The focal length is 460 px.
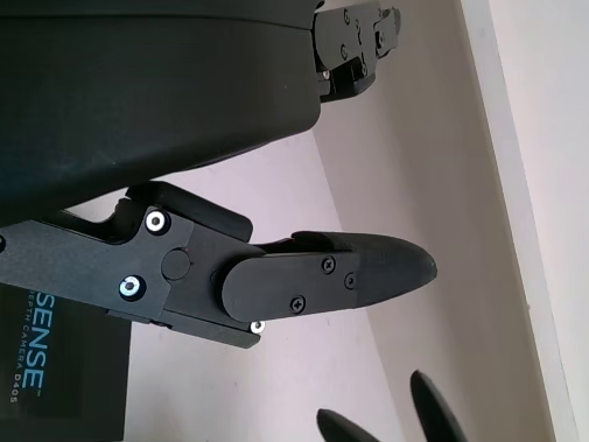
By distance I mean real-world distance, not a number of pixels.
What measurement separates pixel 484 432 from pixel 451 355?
0.441 feet

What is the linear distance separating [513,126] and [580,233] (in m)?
0.150

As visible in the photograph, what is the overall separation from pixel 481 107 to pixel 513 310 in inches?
10.41

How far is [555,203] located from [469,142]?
0.122m

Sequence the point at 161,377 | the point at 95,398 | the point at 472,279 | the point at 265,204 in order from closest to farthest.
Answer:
1. the point at 95,398
2. the point at 161,377
3. the point at 265,204
4. the point at 472,279

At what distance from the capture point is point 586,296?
56.4 cm

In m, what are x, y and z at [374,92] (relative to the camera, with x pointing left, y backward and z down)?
(-0.098, -0.562, -0.157)

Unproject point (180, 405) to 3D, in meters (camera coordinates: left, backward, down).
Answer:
(0.067, -0.264, 0.108)

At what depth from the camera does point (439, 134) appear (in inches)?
21.90

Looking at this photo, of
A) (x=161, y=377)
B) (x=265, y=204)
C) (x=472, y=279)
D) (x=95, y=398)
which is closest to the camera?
(x=95, y=398)

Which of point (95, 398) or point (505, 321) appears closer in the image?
point (95, 398)

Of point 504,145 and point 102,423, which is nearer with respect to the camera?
point 102,423

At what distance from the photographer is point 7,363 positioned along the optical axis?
150 millimetres

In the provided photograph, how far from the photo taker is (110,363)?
0.190 m

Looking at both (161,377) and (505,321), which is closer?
(161,377)

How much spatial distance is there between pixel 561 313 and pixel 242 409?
1.498 feet

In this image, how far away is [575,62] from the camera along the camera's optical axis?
48.8cm

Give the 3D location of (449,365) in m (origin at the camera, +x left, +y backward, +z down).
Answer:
(-0.220, -0.655, 0.205)

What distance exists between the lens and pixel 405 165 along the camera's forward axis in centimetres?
58.1

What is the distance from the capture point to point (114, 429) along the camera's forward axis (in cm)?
18.5

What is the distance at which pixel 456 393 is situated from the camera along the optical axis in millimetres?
666

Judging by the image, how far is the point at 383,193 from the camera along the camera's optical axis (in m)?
0.601
